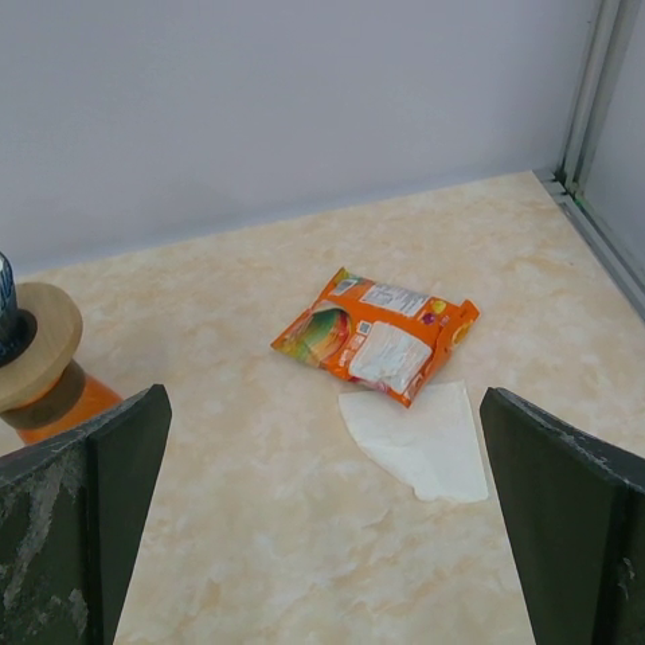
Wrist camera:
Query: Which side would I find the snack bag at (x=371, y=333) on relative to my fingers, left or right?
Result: right
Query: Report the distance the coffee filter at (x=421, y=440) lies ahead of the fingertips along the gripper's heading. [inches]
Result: ~5 in
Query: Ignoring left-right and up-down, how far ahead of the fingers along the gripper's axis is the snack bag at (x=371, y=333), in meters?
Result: ~0.23 m
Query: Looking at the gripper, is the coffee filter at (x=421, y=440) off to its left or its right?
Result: right
